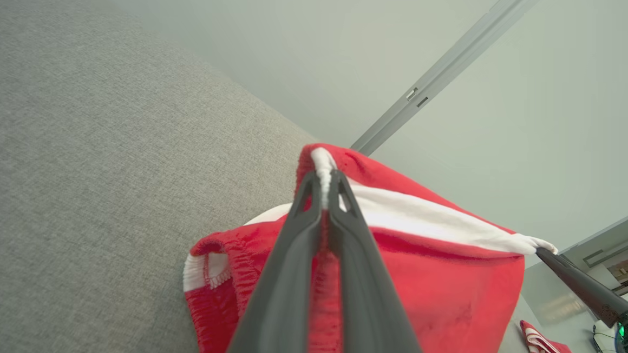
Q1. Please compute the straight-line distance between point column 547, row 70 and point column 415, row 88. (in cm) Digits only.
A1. 32.5

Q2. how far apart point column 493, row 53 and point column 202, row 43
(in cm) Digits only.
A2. 68.8

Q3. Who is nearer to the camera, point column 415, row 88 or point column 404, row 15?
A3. point column 404, row 15

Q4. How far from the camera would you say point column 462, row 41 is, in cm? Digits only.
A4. 58.4

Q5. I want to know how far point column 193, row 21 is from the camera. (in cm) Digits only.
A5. 56.6

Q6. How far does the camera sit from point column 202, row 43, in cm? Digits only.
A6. 59.5

